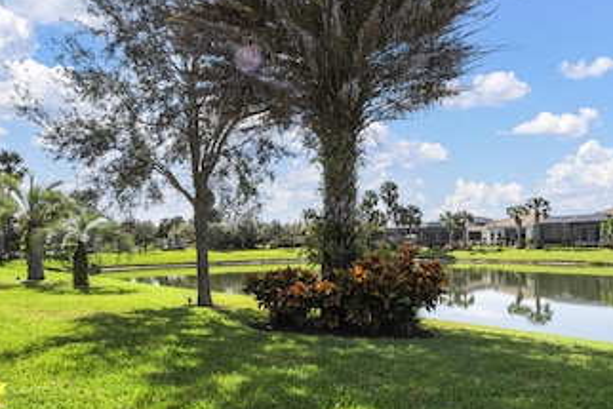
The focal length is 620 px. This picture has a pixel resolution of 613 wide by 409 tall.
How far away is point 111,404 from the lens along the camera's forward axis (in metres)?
4.89

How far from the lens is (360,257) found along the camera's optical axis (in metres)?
10.3

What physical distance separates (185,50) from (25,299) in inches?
236

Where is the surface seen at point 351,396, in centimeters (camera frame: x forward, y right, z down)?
(499, 38, 159)

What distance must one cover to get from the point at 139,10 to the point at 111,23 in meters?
0.70

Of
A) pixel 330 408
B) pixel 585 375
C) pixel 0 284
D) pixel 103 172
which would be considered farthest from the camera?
pixel 0 284

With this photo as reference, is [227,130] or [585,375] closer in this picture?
[585,375]

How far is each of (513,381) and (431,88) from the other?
7.39 m

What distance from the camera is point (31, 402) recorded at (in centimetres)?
503

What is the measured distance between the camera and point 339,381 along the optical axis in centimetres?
554

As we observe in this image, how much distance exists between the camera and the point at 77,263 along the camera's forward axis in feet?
64.3

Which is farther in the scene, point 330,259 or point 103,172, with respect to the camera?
point 103,172

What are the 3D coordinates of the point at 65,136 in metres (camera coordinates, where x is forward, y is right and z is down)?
(14.20, -5.14, -1.44)

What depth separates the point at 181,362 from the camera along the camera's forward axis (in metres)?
6.38

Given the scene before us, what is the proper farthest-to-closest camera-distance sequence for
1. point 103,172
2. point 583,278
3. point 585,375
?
point 583,278
point 103,172
point 585,375

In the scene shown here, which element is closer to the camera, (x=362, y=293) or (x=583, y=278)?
(x=362, y=293)

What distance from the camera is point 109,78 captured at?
1403cm

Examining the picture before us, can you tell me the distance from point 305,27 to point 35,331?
249 inches

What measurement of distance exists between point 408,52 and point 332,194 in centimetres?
285

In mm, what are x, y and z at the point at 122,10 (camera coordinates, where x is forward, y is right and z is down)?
(14183, -3883, -4150)

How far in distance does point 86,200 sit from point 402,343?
951cm

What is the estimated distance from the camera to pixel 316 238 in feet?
34.5

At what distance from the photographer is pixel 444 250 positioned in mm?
69754
